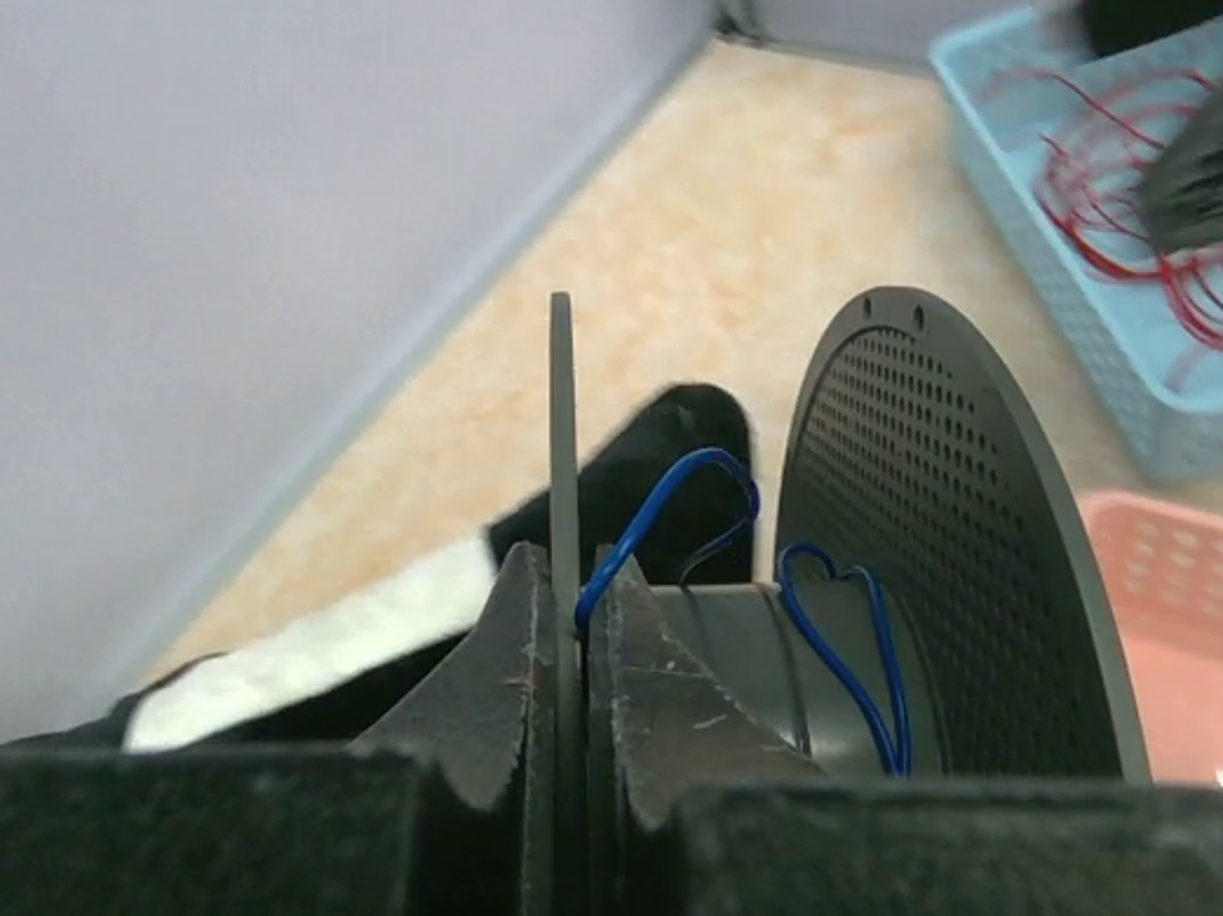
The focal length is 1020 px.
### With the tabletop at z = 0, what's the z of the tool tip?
Around 35.4 cm.

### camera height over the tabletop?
Around 47.9 cm.

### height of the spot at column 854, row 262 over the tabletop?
Around 0.0 cm.

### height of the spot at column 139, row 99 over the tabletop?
Around 24.4 cm.

